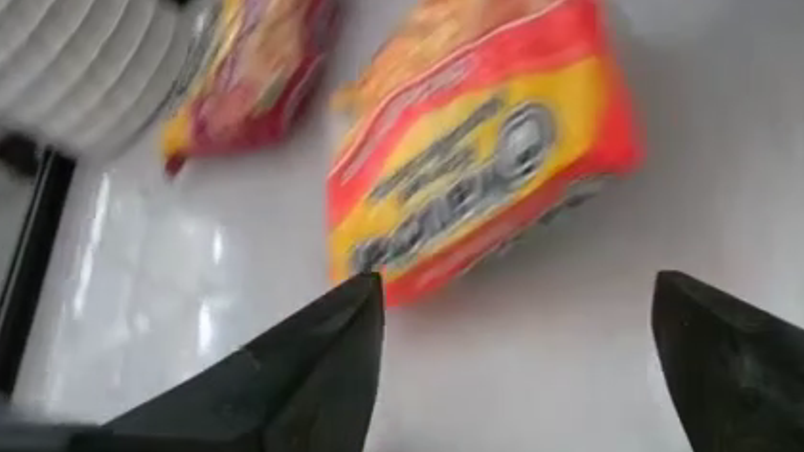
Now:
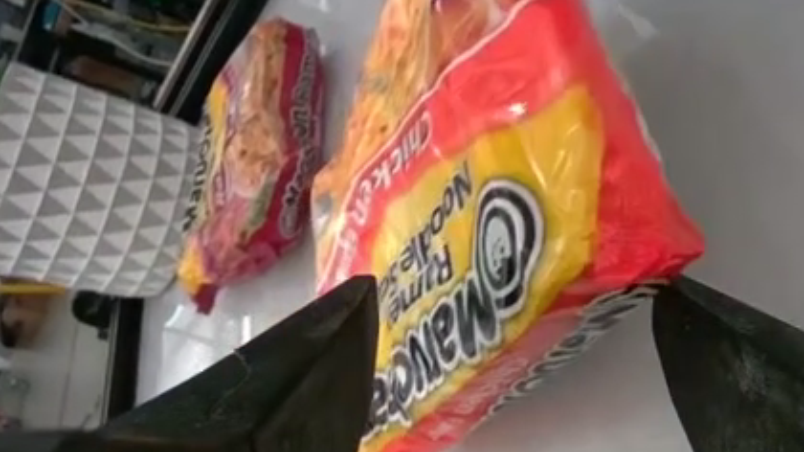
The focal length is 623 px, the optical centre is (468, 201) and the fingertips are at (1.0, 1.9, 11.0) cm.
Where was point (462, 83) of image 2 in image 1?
[504, 42]
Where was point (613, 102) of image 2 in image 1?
[614, 71]
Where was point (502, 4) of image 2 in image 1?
out of view
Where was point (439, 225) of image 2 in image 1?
[471, 128]
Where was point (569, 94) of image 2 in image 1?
[588, 60]
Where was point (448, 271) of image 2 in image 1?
[474, 157]
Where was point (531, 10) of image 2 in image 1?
[568, 4]
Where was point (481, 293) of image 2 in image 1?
[499, 172]
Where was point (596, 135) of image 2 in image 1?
[604, 93]
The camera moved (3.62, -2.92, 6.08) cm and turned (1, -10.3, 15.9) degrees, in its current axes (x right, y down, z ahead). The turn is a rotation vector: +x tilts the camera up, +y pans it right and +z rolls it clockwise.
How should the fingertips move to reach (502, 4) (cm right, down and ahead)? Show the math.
Same point in image 1: out of view, so can't triangulate
Depth by eye ≈ 11.7 cm
Right of the camera = (x − centre x) × depth ÷ focal length = (502 − 468) × 11.7 ÷ 623 = 0.6 cm
Down from the camera = (y − centre y) × depth ÷ focal length = (4 − 201) × 11.7 ÷ 623 = -3.7 cm
From the fingertips = (right, down, depth) − fingertips = (0.6, -3.7, 11.7) − (1.0, 1.9, 11.0) = (-0.4, -5.6, 0.7) cm
Between the fingers? no
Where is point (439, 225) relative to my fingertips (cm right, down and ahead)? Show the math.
Same point in image 1: (471, 128)
Lens distortion: small
With the camera's turn undone = (471, 128) rotated by (-1, 10.3, -15.9) degrees = (564, 124)
Shift in x = 564 − 439 = 125 px
Pixels from centre = 564 − 468 = 96 px
Depth = (focal length × move right − pixels from centre × move ahead) ÷ shift = (623 × 3.62 − 96 × 6.08) ÷ 125 = (2255.26 − 583.68) ÷ 125 = 1671.58 ÷ 125 = 13.4 cm
Right of the camera = (x − centre x) × depth ÷ focal length = (439 − 468) × 13.4 ÷ 623 = -0.6 cm
Down from the camera = (y − centre y) × depth ÷ focal length = (225 − 201) × 13.4 ÷ 623 = 0.5 cm
From the fingertips = (right, down, depth) − fingertips = (-0.6, 0.5, 13.4) − (1.0, 1.9, 11.0) = (-1.6, -1.4, 2.4) cm
Between the fingers? no
